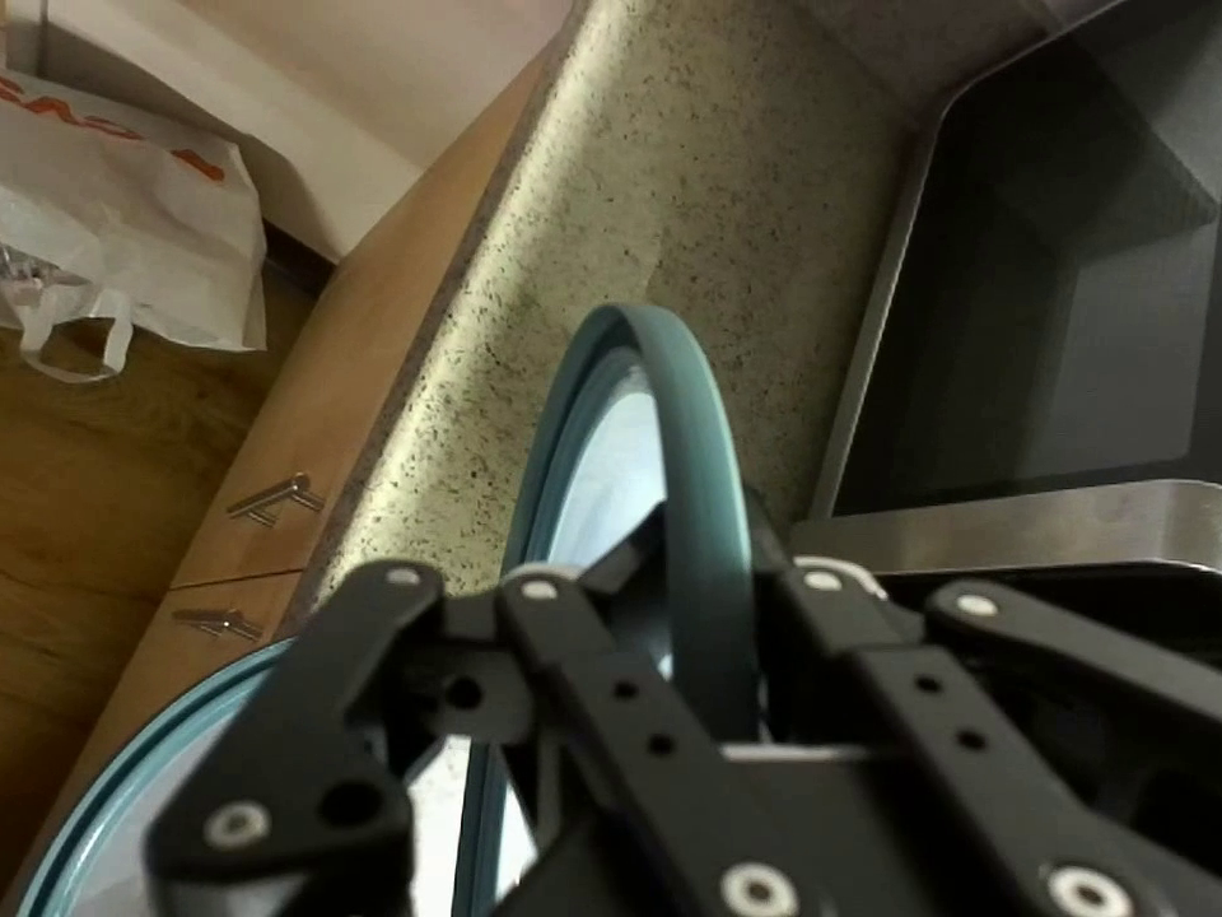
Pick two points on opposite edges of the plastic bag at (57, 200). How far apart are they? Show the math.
Physical span ≈ 25.5 cm
Opposite edges: (18, 327), (90, 96)
Apparent span = √((90 − 18)² + (327 − 96)²) = 242 px
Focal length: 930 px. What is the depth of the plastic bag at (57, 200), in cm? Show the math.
Distance = focal length × physical span ÷ apparent span = 930 × 25.5 ÷ 242 = 98.0 cm
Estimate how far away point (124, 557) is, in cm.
115.2
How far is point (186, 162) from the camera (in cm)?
97.9
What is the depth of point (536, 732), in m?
0.11
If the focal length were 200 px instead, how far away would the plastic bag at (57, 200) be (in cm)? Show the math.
Distance = focal length × physical span ÷ apparent span = 200 × 25.5 ÷ 242 = 21.1 cm
